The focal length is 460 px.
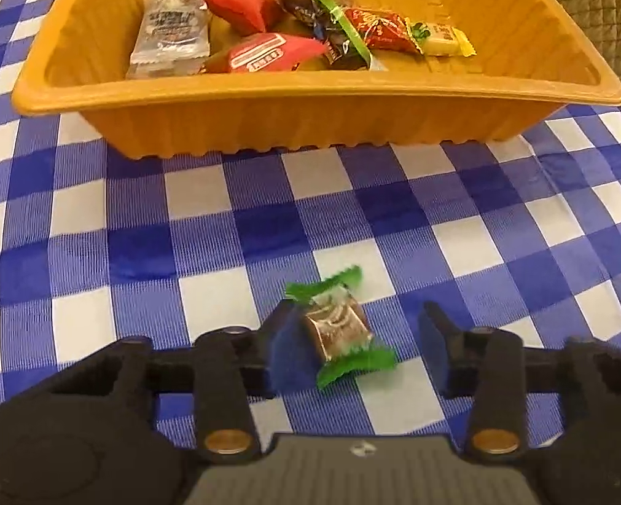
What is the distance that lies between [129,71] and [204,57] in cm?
4.2

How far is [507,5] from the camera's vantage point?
0.783 feet

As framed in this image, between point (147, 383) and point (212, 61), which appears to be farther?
point (212, 61)

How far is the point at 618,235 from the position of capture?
0.702 ft

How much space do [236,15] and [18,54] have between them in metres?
0.15

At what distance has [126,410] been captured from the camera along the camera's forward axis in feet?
0.23

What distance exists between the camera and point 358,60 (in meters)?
0.22

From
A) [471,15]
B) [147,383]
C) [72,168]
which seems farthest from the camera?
[471,15]

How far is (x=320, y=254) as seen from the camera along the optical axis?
19.3 cm

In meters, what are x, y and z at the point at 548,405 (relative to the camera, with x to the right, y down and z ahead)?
(0.097, 0.068, 0.167)

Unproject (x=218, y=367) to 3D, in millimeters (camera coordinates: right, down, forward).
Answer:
(-18, 23, 87)

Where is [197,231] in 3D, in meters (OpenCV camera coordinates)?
(-0.048, -0.008, 0.191)

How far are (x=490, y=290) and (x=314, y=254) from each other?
0.260 feet

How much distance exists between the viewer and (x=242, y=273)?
0.604 feet

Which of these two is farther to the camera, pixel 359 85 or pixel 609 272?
pixel 609 272

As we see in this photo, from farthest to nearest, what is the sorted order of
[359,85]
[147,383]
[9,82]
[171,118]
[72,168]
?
[9,82] → [72,168] → [171,118] → [359,85] → [147,383]

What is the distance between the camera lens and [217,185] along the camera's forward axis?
20.3 centimetres

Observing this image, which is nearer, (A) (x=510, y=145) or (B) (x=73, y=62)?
(B) (x=73, y=62)

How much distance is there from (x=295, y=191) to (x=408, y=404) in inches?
4.09

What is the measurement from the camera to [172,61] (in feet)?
0.70

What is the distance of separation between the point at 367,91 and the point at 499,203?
0.333ft

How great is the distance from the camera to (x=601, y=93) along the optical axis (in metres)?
0.17

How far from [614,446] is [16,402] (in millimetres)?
97
